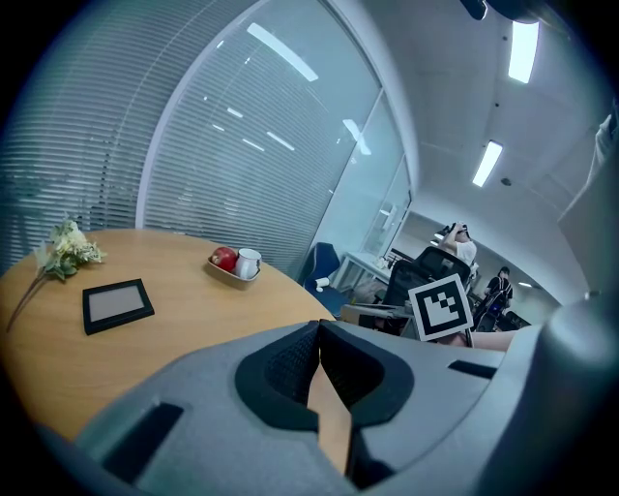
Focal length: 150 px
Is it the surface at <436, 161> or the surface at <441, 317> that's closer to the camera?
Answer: The surface at <441, 317>.
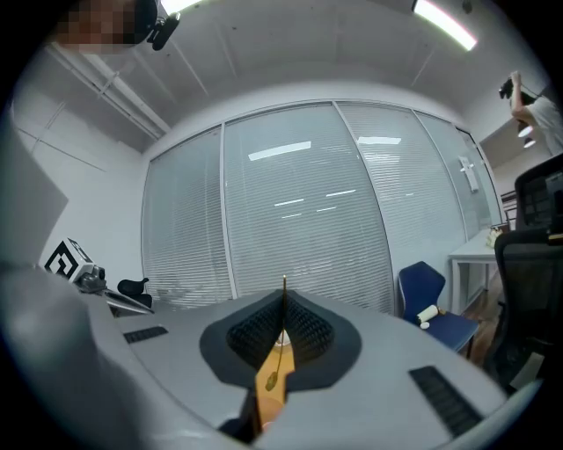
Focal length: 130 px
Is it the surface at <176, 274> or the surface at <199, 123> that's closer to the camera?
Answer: The surface at <176, 274>.
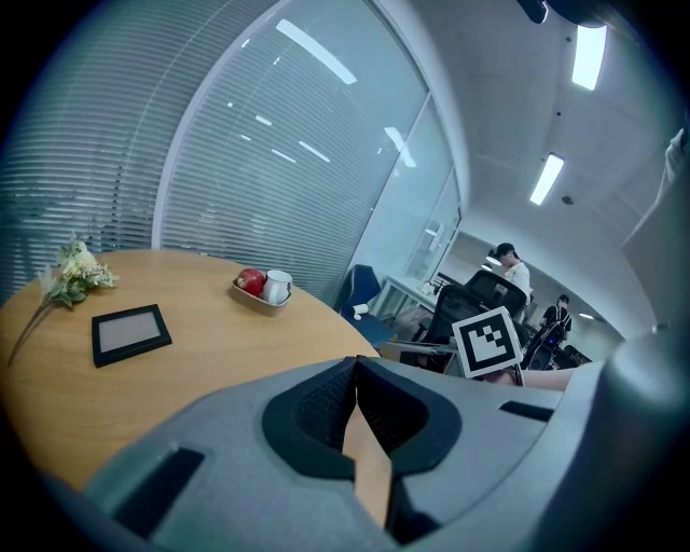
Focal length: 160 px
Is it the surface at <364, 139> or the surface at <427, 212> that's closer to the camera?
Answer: The surface at <364, 139>.
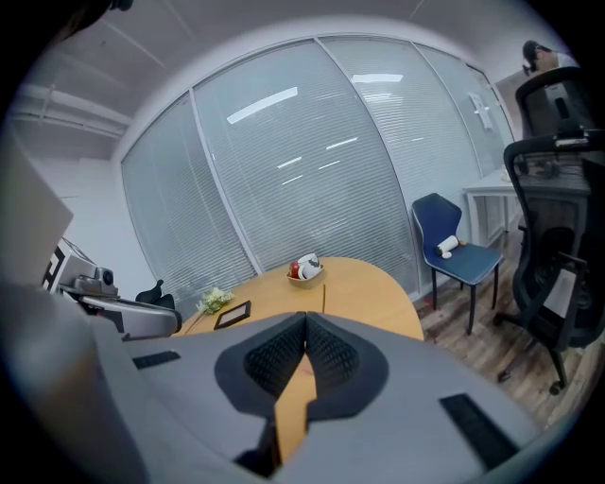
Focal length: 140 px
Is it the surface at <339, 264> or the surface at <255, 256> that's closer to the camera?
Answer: The surface at <339, 264>.
